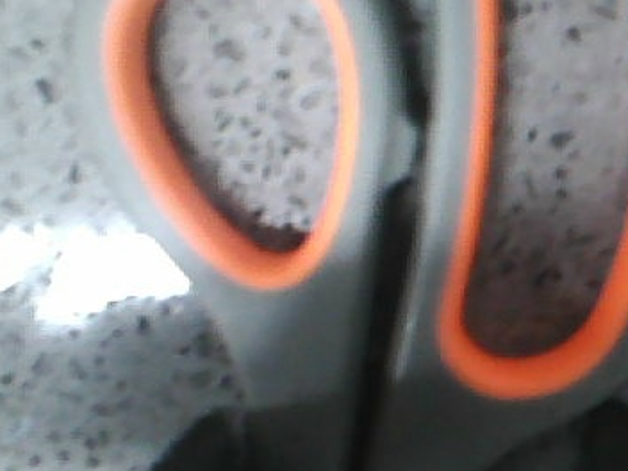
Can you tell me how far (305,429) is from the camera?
0.116 meters

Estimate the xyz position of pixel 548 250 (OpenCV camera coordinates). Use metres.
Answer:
(0.032, 0.002, 0.116)

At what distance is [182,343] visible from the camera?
12.6 cm

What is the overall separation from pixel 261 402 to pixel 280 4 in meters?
0.052

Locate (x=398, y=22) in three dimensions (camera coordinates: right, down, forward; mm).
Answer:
(11, -27, 110)

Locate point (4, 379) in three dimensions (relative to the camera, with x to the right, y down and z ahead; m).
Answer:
(-0.043, 0.020, 0.131)

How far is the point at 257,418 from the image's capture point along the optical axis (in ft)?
0.382

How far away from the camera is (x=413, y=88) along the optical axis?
0.108 metres

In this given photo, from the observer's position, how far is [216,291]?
0.373 ft

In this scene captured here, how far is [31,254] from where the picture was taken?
0.414 feet

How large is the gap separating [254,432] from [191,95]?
4.5cm

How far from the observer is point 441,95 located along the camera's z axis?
0.105 meters

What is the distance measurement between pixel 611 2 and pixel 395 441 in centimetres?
6.3

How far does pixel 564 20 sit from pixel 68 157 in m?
0.068

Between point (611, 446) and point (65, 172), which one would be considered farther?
point (65, 172)

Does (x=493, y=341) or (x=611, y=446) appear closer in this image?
(x=611, y=446)

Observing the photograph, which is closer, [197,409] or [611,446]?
[611,446]

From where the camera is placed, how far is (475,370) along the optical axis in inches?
4.36

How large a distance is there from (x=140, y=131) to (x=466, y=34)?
4.2 centimetres

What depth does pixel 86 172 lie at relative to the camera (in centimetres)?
12.3
